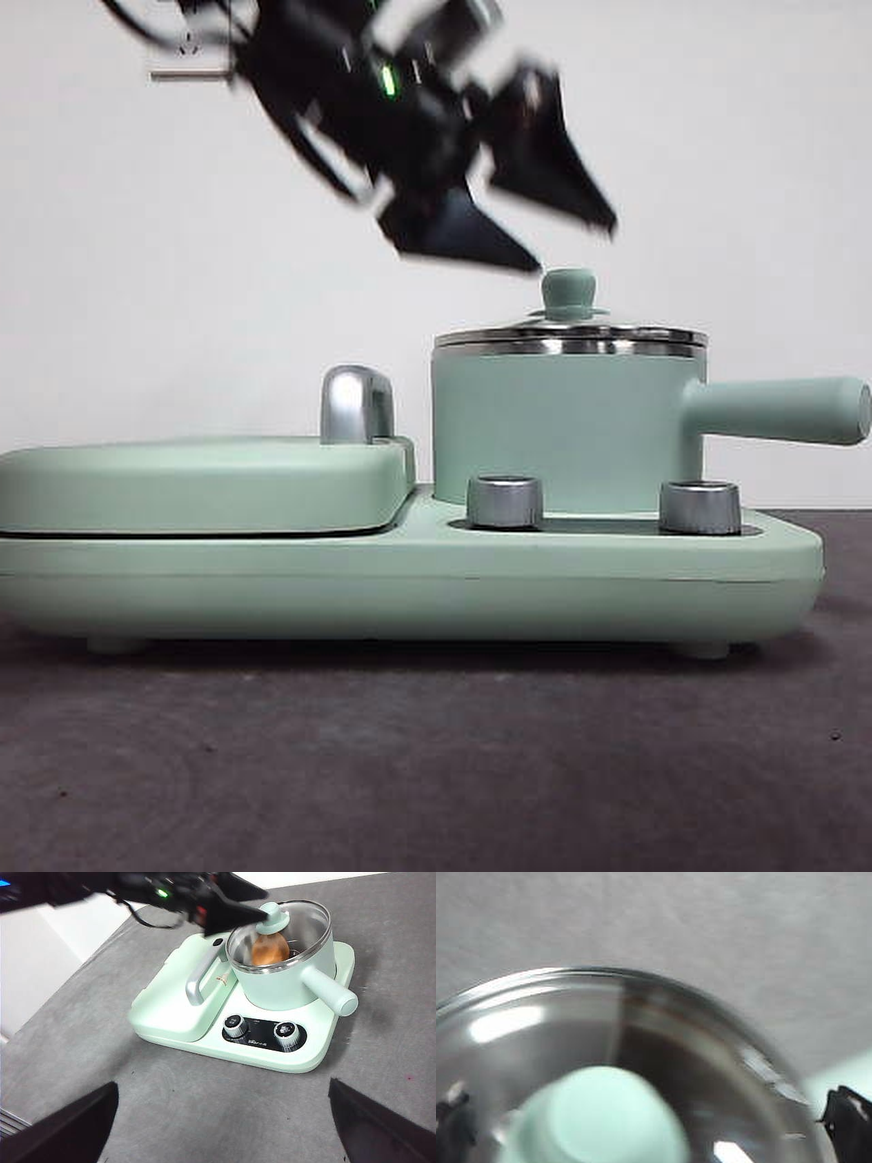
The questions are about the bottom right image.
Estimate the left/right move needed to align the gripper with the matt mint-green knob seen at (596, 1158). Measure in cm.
left: 1.4 cm
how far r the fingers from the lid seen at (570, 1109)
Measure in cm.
~2.6 cm
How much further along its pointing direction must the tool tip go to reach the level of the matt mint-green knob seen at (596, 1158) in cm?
~0.7 cm
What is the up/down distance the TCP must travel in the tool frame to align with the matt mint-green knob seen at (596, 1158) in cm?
down: 1.9 cm
